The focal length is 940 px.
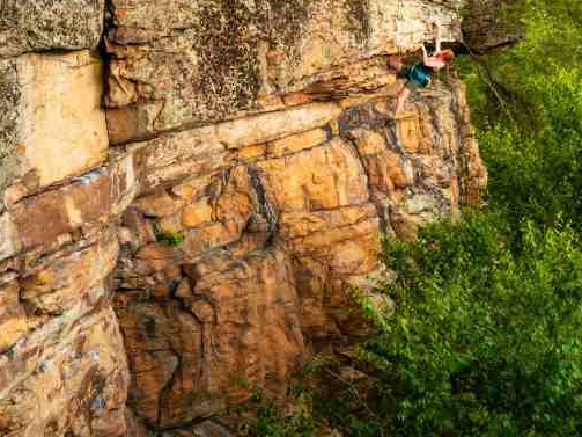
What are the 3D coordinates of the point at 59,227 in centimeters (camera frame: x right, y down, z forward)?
(-250, 9, 1056)

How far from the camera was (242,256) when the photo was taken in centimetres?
1314

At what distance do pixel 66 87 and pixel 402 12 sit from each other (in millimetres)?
6558

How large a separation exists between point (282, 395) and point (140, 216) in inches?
132

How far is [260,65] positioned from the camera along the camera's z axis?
12.7 meters

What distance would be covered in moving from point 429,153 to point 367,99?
163cm

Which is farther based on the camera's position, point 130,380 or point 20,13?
point 130,380

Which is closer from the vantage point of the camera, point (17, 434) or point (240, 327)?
point (17, 434)

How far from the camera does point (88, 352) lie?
1140cm

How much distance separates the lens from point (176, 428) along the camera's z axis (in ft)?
42.4

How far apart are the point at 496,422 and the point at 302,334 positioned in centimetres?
449

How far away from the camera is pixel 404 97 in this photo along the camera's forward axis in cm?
1584

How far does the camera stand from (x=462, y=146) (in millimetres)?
16996

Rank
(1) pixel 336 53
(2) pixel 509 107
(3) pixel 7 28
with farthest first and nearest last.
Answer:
1. (2) pixel 509 107
2. (1) pixel 336 53
3. (3) pixel 7 28

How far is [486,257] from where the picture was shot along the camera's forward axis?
13.5 m

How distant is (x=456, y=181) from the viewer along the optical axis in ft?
54.7

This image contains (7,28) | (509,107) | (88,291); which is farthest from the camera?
(509,107)

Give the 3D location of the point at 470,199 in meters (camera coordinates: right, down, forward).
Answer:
(3.29, -0.34, 17.03)

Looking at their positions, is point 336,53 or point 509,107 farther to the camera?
point 509,107

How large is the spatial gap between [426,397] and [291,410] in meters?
3.49

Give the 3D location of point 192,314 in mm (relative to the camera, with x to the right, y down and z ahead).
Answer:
(-1282, 1264, 12756)

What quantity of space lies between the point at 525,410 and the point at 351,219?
492cm

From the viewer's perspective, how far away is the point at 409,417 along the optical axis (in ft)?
37.5
